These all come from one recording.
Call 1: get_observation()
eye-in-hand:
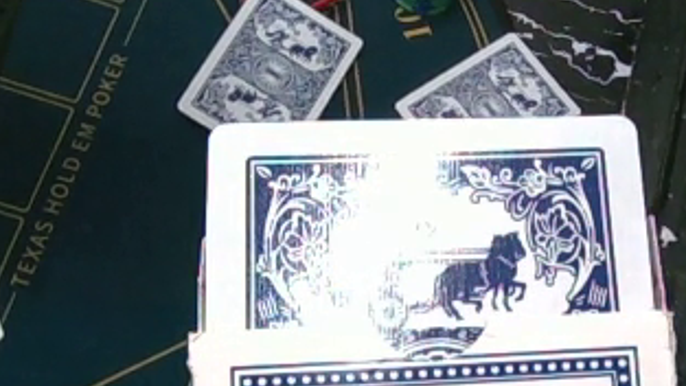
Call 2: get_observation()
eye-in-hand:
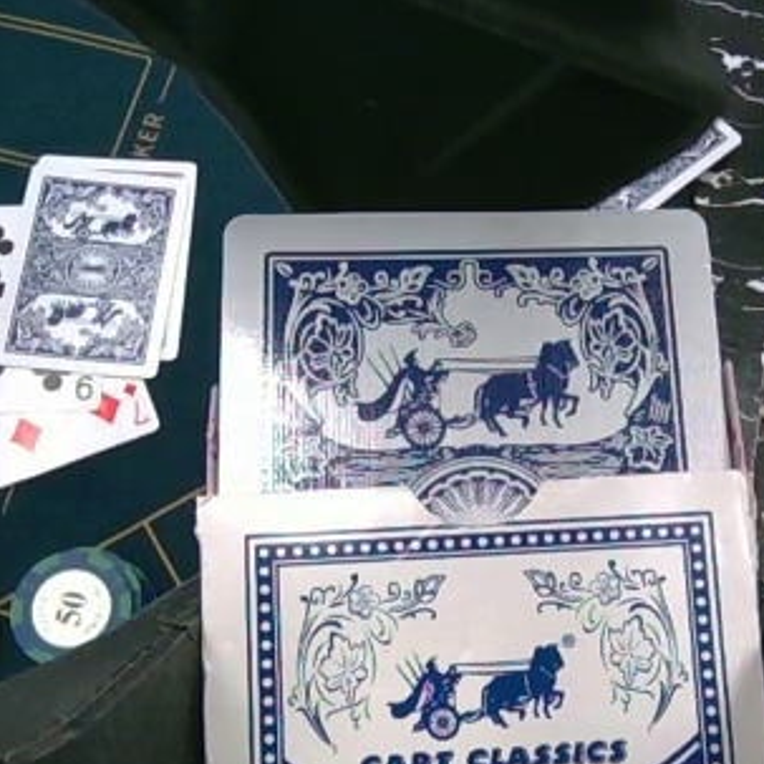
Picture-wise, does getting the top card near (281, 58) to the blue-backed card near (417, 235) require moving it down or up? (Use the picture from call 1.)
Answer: down
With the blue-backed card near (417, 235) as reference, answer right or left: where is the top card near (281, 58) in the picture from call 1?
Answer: left
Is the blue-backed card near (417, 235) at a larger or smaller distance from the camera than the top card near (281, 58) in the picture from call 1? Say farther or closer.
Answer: closer
